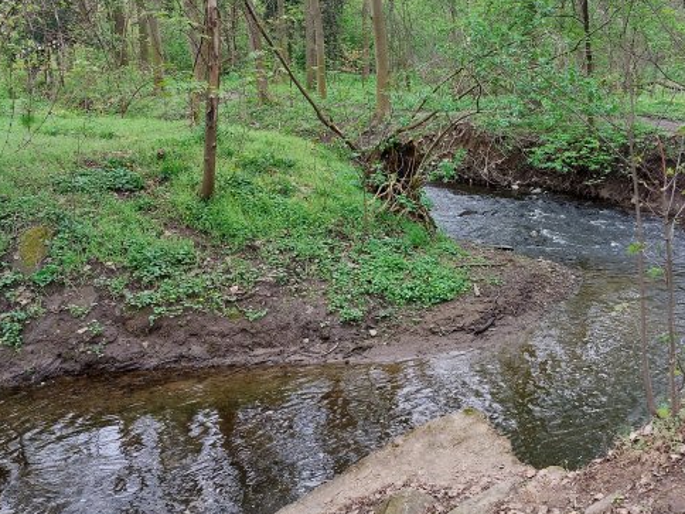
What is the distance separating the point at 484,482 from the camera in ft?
15.2

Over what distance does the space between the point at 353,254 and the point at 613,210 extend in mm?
6588

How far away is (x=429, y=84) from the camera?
33.2ft

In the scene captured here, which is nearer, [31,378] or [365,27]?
[31,378]

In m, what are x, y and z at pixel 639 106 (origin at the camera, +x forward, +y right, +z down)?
(14.47, 7.09, -3.59)

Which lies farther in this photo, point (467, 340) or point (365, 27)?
point (365, 27)

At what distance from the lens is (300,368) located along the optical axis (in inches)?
287

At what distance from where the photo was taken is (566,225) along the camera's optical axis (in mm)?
11692

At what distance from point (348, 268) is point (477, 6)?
7115 mm

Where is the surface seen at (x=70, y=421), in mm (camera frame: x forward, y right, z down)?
(6489, -2516, 1532)

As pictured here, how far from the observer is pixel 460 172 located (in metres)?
15.3

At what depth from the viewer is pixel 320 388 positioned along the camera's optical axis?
22.4 ft

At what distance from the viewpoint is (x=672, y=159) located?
11.0 metres

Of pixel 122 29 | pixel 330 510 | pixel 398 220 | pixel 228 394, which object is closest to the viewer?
pixel 330 510

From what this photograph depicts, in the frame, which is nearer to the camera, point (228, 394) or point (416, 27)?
point (228, 394)

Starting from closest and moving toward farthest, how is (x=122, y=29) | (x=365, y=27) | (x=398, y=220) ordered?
(x=398, y=220) < (x=122, y=29) < (x=365, y=27)

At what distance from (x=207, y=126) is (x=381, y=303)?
3.13 meters

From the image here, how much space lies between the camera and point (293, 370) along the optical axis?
7.26m

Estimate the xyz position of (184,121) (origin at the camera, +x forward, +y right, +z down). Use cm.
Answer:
(1327, -309, -273)

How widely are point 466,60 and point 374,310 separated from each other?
367 centimetres

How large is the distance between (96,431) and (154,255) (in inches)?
99.4

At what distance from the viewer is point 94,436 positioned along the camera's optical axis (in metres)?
6.20

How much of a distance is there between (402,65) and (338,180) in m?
14.1
